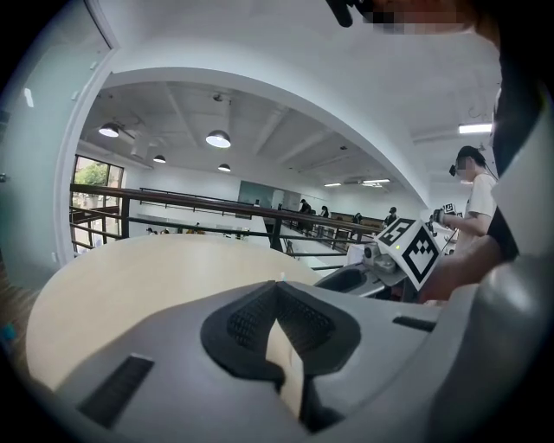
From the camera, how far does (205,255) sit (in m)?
0.552

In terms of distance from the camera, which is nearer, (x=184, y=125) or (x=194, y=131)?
(x=184, y=125)

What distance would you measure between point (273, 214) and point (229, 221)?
6.051 m

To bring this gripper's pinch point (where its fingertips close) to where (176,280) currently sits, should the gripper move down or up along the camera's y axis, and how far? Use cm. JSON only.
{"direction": "down", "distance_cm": 14.0}

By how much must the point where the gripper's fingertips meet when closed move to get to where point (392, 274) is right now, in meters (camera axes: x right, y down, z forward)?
(0.137, 0.015, 0.015)

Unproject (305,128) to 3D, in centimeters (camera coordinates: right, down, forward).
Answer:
(90.4, -291.7, 360.1)

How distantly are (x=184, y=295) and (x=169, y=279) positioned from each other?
3.94 inches

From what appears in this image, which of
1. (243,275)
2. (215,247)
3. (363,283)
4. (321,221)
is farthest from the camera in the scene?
(321,221)

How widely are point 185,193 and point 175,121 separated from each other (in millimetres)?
3426

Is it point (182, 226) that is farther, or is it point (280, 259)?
point (182, 226)

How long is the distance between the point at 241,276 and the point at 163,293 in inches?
10.42

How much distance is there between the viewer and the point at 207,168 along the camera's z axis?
18.477 feet

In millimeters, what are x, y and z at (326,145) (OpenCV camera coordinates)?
(1795, -2671, 4143)

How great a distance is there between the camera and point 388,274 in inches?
5.09

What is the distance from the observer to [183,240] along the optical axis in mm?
645

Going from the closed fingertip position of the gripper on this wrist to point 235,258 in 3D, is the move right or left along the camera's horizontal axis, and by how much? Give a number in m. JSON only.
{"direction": "left", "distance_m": 0.204}

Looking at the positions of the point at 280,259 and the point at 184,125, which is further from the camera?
the point at 184,125

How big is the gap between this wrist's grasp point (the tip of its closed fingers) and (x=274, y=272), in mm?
464

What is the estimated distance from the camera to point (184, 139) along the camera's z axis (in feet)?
14.668

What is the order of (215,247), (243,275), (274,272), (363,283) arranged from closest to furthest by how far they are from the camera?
(363,283) < (243,275) < (274,272) < (215,247)

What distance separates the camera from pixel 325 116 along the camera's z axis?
1.206m

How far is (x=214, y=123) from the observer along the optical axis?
363.2cm

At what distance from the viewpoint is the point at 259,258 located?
0.658 m

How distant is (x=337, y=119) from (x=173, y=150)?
7.047 metres

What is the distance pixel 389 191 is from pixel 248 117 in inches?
262.48

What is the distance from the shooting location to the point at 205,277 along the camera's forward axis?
1.313 feet

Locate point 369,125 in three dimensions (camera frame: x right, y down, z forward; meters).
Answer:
(1.357, -1.386, 1.427)
